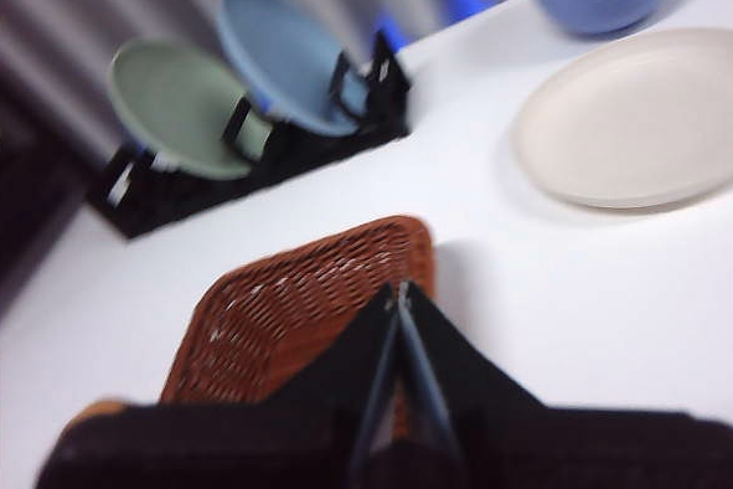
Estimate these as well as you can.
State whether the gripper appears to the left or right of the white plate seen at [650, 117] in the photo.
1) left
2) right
1)
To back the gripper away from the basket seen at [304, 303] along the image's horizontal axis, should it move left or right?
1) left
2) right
2)
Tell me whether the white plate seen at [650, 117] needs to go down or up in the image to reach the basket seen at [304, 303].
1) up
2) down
2)
